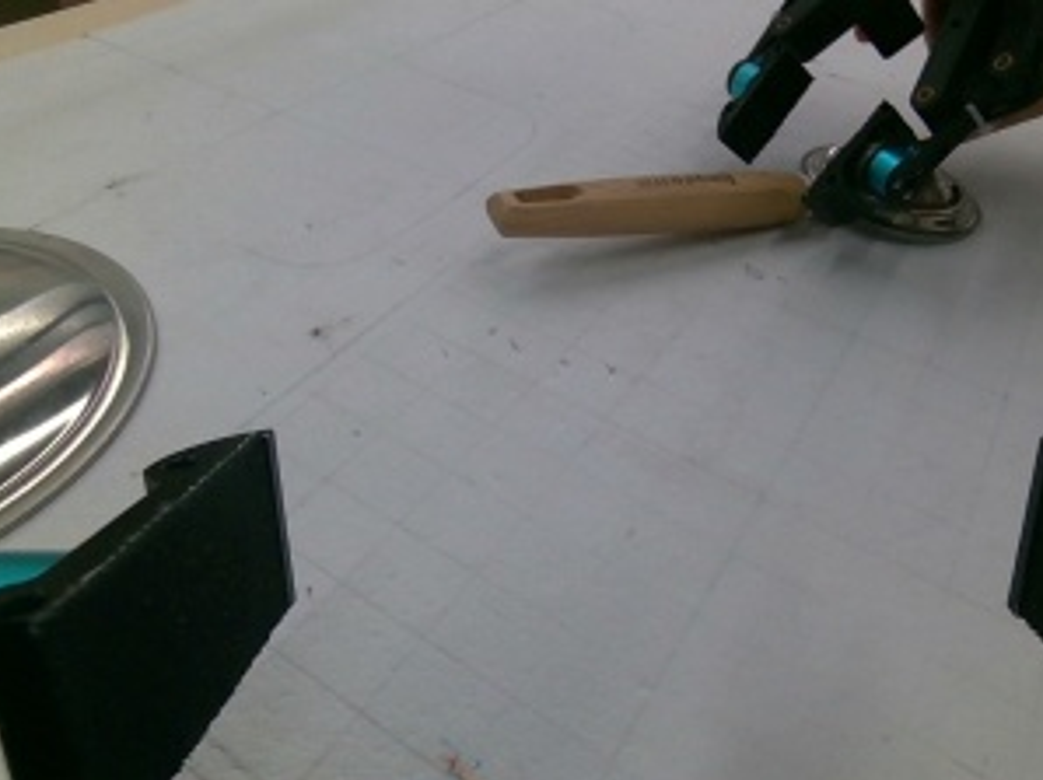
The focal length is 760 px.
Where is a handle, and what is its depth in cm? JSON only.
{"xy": [719, 201], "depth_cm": 26.2}
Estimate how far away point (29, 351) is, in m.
0.207
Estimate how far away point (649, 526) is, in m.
0.190
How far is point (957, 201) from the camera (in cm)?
30.1
